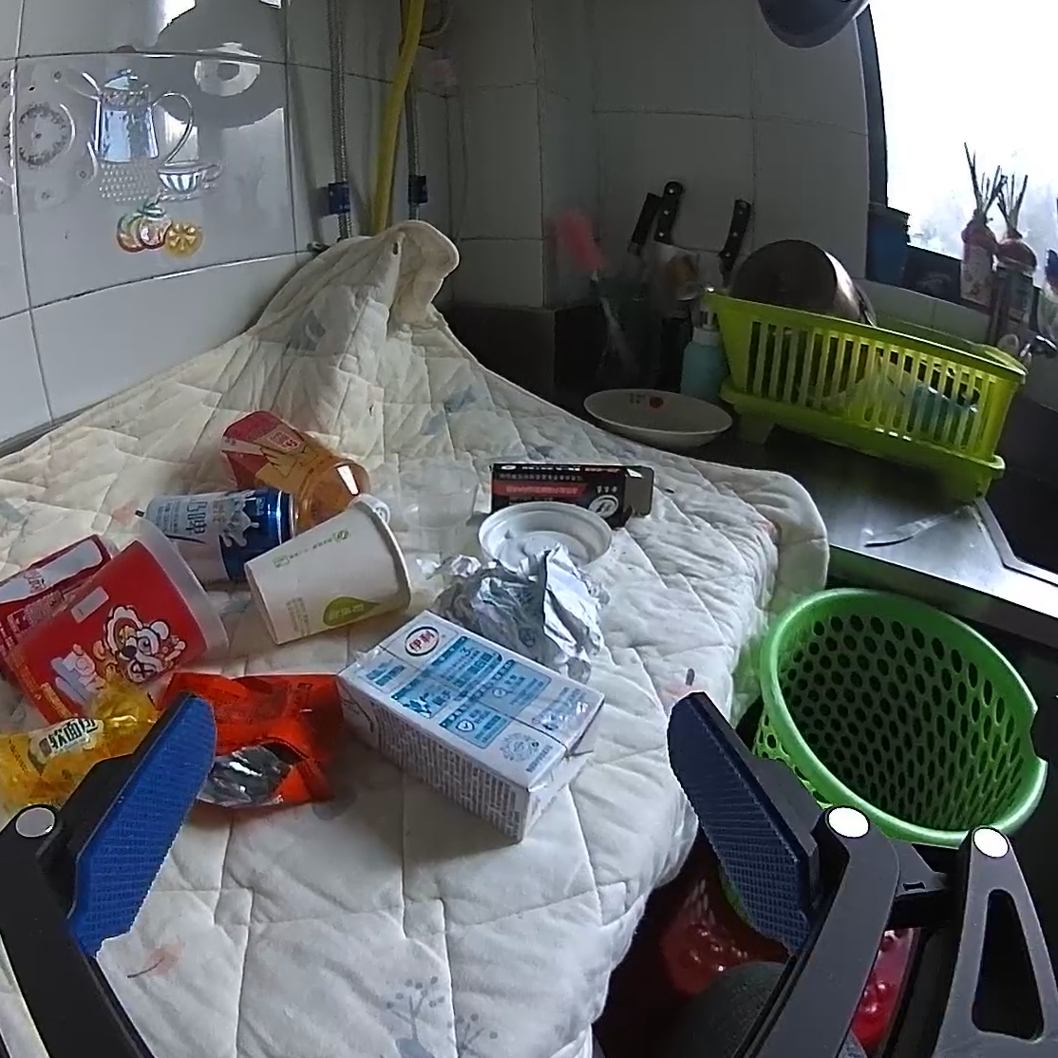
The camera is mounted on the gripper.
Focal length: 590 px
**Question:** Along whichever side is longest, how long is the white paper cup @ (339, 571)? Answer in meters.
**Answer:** Probably 0.087 meters.

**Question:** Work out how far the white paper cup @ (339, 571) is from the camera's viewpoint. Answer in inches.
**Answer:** Estimated at 13.0 inches.

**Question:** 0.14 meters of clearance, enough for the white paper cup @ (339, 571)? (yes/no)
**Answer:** Yes.

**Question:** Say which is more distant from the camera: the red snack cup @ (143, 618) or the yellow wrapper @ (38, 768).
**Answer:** The red snack cup is farther.

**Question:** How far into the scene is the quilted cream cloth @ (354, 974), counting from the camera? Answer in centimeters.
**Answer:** The depth is 17.1 centimeters.

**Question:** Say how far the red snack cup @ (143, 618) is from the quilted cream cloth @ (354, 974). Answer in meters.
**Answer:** approx 0.202 meters

